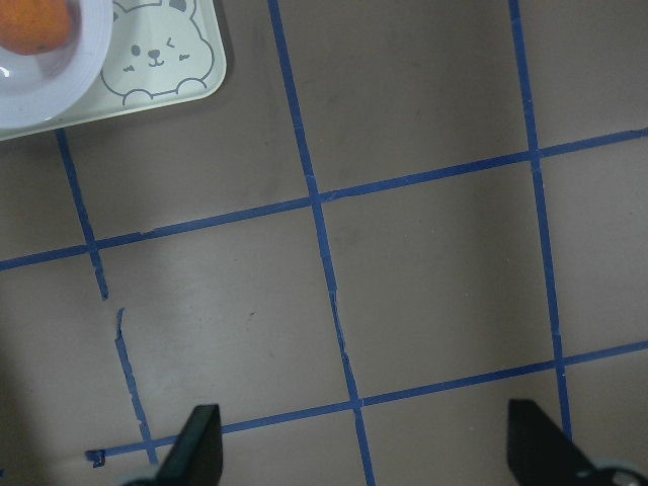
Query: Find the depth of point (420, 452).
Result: Maybe 553mm.
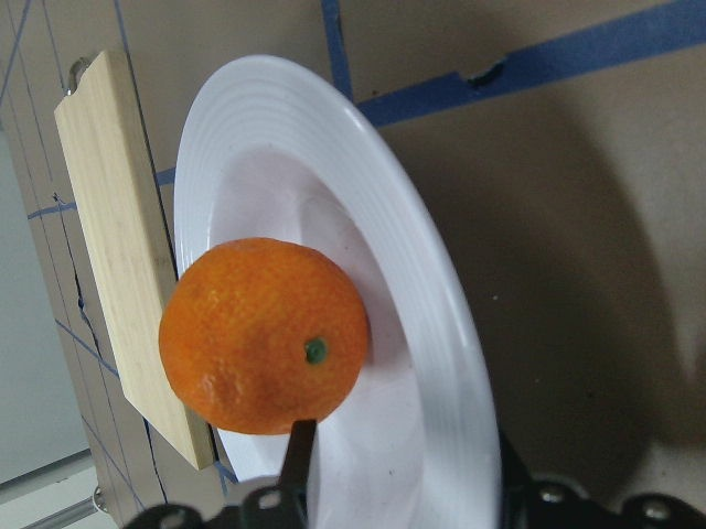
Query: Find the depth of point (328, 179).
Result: Maybe 147mm.
